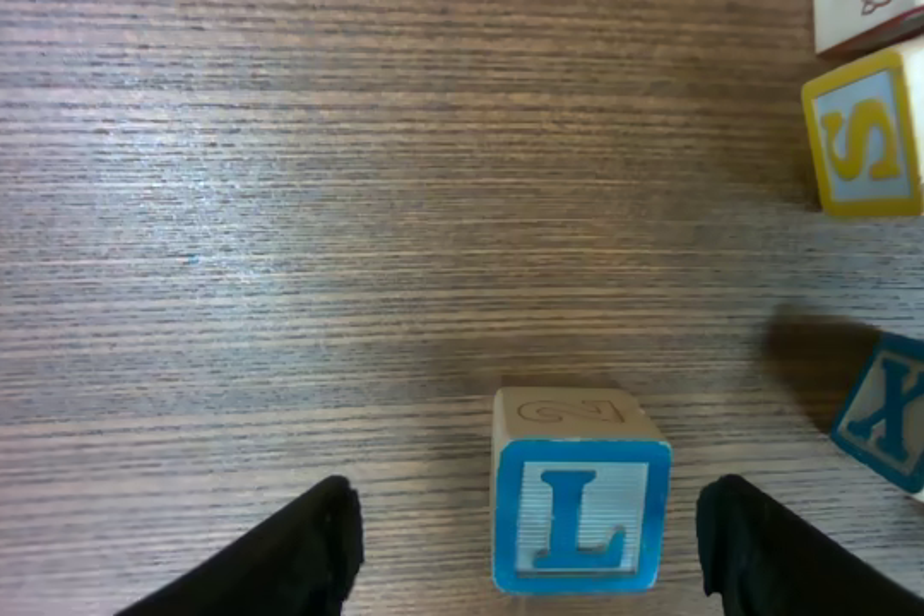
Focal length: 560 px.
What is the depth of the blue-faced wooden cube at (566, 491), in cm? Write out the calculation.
Physical size ≈ 3.2 cm
Edge pixels: (491, 490), (668, 494)
Size in pixels = √((668 - 491)² + (494 - 490)²) = 177 px
Depth = focal length × physical size / size in pixels = 560 × 3.2 / 177 = 10.1 cm
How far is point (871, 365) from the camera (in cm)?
12.9
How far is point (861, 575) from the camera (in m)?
0.061
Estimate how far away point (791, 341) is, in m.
0.131
